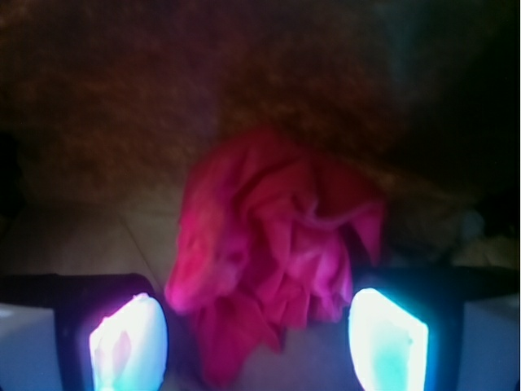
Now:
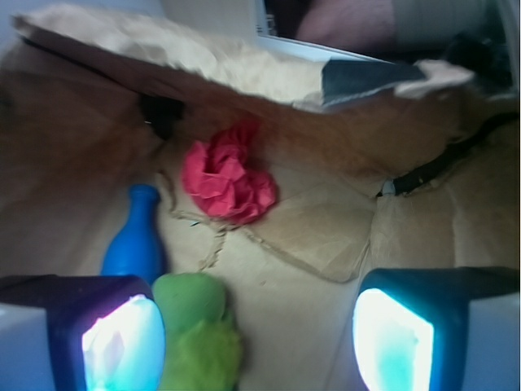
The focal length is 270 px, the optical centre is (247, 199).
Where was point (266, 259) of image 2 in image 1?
out of view
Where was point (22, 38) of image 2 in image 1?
out of view
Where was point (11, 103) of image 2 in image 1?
moved
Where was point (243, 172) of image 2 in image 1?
moved
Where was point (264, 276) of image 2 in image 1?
out of view
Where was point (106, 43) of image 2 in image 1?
out of view
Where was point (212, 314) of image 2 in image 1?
out of view
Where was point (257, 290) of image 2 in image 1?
out of view
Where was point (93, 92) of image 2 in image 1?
out of view
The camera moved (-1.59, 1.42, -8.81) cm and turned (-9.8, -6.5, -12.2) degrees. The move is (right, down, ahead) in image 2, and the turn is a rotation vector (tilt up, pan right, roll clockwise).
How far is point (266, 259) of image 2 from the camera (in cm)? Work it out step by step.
In image 1: out of view, so can't triangulate
Estimated depth: about 16.7 cm
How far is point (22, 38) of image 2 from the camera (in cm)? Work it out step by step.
In image 1: out of view, so can't triangulate
Estimated depth: about 8.3 cm
